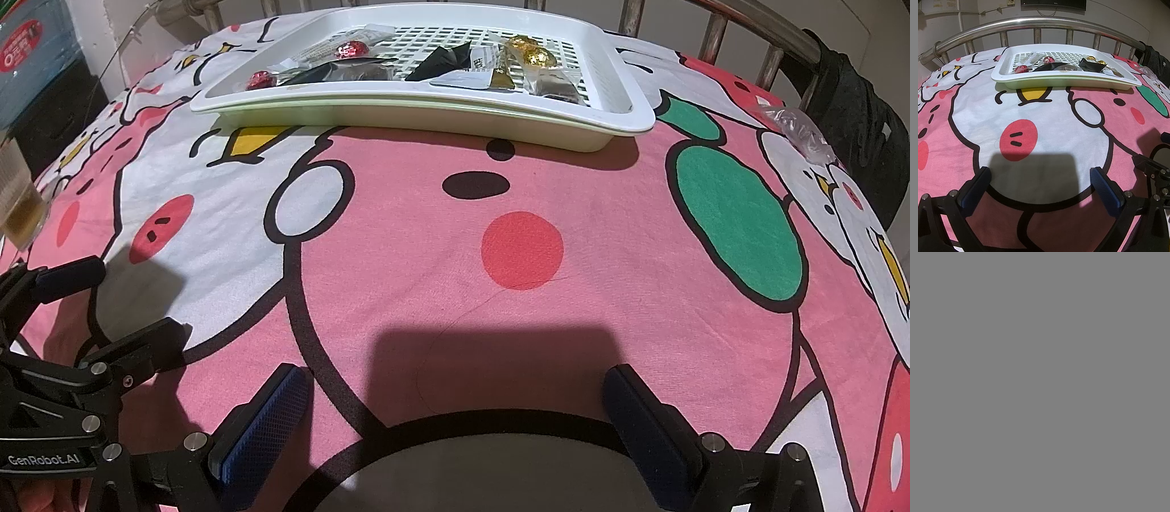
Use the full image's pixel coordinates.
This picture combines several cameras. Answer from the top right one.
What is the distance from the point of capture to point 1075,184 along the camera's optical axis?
10.3 cm

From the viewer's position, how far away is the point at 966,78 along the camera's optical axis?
0.241 metres

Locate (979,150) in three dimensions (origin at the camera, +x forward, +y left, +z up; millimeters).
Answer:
(124, 76, -28)

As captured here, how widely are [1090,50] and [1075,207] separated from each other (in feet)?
1.491

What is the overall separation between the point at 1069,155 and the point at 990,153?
0.288 ft

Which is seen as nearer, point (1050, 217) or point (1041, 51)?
point (1050, 217)

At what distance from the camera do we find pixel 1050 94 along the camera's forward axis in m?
0.190

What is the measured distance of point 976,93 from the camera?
0.622 feet

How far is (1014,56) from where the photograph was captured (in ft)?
1.004

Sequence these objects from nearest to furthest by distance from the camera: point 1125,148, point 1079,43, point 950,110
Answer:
point 1125,148 < point 950,110 < point 1079,43

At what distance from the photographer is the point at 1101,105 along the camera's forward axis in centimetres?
18.1

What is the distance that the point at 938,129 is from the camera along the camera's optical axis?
0.429ft

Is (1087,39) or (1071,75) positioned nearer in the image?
(1071,75)

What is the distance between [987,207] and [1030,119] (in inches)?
4.56

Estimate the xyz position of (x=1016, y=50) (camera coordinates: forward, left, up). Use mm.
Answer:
(322, 84, 244)

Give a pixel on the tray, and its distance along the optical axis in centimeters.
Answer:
(1004, 78), 16.2 centimeters

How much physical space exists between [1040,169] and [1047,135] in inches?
1.66

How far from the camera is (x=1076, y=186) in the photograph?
10.2 cm
